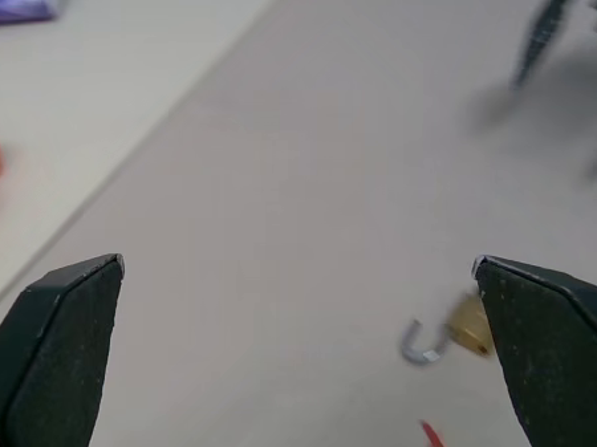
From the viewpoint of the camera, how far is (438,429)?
8.11 inches

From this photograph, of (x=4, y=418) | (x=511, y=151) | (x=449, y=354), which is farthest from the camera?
(x=511, y=151)

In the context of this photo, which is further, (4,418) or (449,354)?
(449,354)

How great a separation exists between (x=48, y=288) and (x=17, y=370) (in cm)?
1.6

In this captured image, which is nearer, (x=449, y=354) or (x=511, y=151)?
(x=449, y=354)

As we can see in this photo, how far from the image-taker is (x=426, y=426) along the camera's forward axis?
0.207 m

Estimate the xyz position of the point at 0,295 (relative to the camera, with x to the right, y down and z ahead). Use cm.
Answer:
(-14.4, 3.5, 24.1)

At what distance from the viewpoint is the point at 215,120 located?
35.3 centimetres

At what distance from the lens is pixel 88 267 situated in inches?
3.40

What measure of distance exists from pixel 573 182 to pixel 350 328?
174 millimetres

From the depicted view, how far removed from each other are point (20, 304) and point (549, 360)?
78 millimetres

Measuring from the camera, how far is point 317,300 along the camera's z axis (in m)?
0.250

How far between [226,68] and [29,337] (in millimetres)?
368

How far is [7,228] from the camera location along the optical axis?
26.9cm

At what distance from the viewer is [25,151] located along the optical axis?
1.031 feet

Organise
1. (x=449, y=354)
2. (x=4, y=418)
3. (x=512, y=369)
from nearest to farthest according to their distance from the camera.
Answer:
(x=4, y=418)
(x=512, y=369)
(x=449, y=354)

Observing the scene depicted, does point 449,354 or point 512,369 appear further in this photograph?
point 449,354

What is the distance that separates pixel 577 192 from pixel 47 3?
0.442m

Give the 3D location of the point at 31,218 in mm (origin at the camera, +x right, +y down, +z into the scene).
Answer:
(-146, -3, 276)

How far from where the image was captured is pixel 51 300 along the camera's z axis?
70 millimetres

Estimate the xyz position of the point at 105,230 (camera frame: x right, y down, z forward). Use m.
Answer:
(-0.104, 0.003, 0.276)

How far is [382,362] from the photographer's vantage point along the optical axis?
0.228m

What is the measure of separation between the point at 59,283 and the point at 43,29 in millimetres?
448
